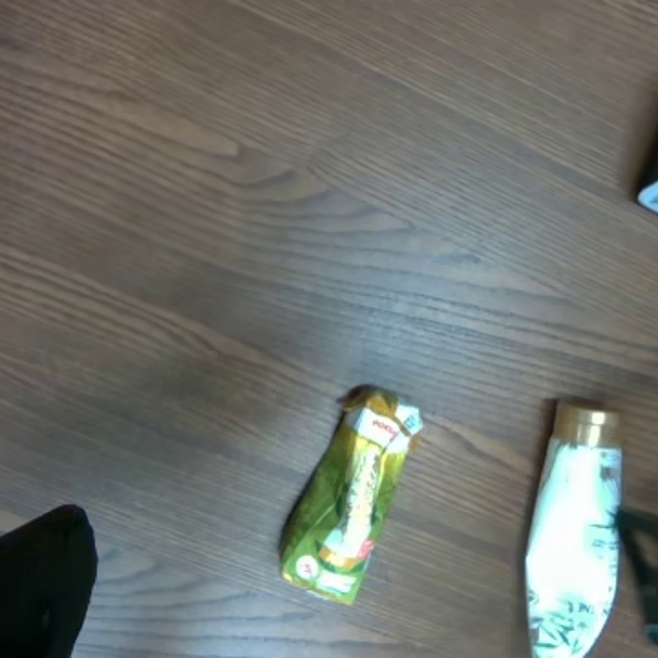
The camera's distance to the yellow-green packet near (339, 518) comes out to 38 centimetres.
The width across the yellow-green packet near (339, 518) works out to 5 centimetres.
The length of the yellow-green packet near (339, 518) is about 14 centimetres.
